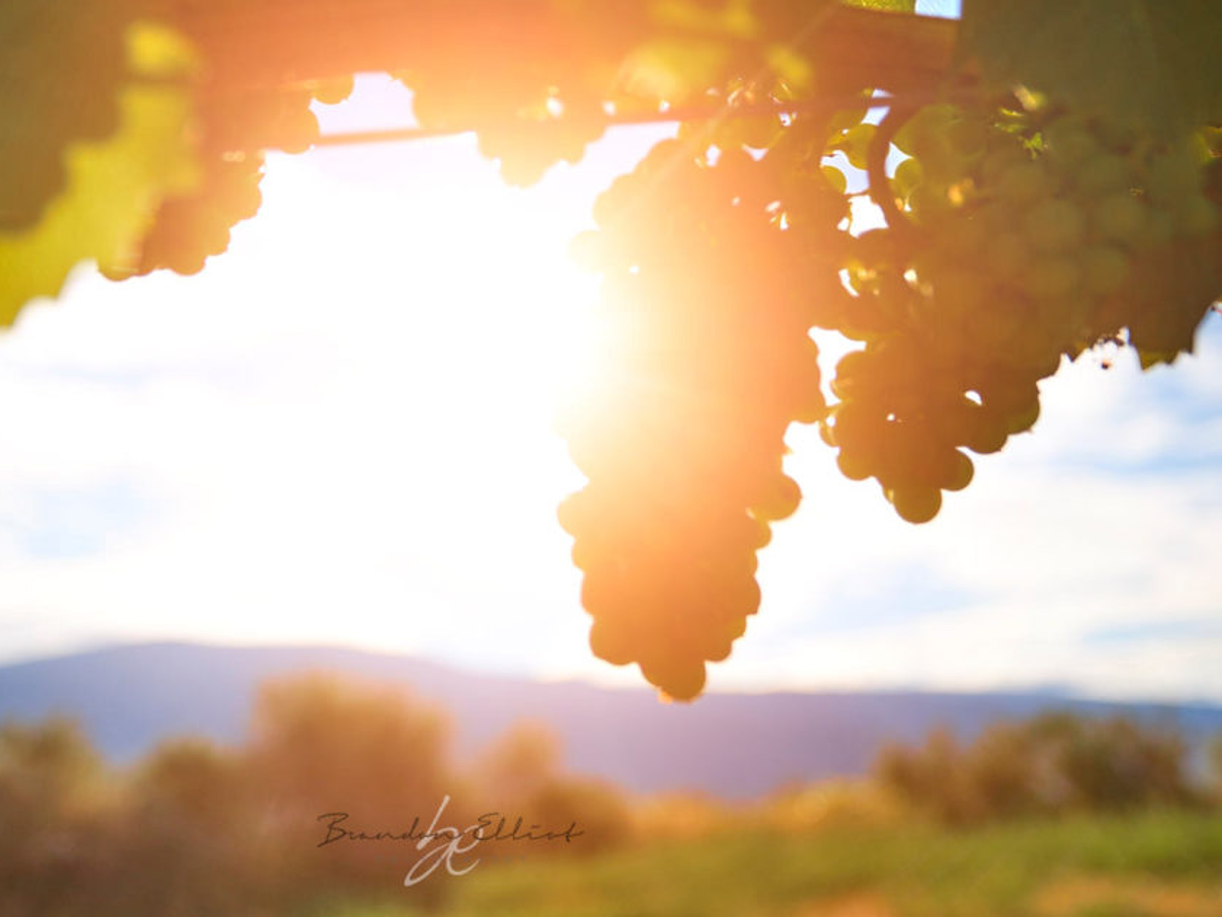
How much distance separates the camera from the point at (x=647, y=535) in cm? 41.5 cm
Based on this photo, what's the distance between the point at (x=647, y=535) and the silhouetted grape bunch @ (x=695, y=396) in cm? 5.1 cm
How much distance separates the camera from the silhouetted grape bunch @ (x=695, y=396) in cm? 40.3 cm
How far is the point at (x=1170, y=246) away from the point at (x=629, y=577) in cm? 20.0 cm
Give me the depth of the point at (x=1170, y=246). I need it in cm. 37.4 cm
